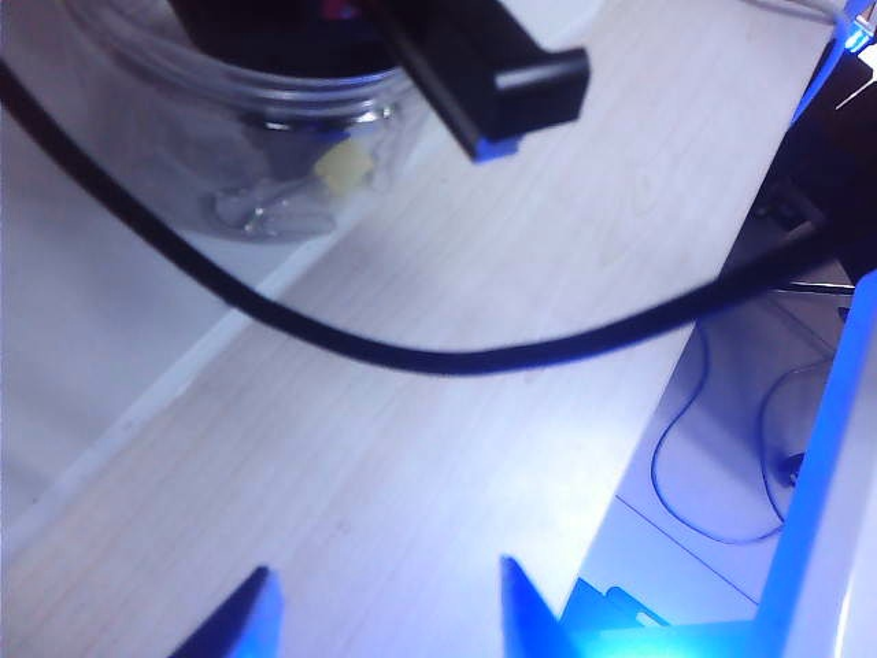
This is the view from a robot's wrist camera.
Operator: quick check: the jar left or right of the tool tip
Reply in plain English.
Robot: The jar lies to the gripper's left.
Operator: How far forward is the jar, measured from the fingertips along where the gripper points? Reply in plain English.
Robot: In the pointing direction, the distance still to close between the jaws and the jar is 10.7 cm.
